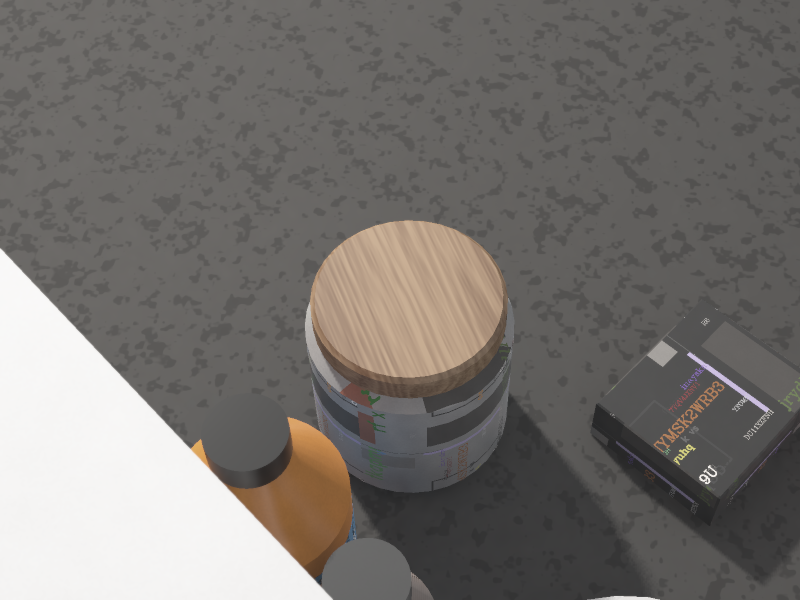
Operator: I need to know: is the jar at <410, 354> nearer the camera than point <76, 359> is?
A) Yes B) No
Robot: B
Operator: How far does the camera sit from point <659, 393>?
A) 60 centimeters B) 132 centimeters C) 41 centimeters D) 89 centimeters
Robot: A
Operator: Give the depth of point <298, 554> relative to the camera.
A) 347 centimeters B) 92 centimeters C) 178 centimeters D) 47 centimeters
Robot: D
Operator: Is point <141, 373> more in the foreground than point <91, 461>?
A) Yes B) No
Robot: B
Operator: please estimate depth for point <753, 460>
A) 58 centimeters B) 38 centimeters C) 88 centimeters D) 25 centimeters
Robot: A
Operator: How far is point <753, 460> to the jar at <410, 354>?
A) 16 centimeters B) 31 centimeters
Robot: A
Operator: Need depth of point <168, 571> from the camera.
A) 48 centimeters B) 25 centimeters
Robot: B
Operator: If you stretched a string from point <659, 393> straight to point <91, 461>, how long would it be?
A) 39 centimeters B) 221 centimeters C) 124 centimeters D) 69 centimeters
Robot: A
